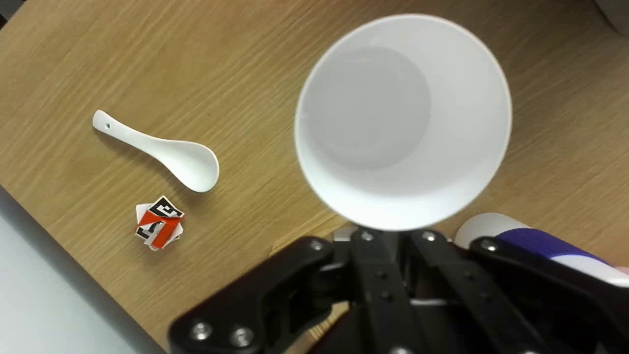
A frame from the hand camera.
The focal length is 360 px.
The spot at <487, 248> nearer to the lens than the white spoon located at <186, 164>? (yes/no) yes
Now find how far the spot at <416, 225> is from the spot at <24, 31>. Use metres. approx. 0.399 m
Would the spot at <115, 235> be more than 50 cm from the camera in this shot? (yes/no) no
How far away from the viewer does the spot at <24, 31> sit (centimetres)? approx. 33.4 cm
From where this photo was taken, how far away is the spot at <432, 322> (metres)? approx. 0.089 m
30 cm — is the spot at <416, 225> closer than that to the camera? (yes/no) yes
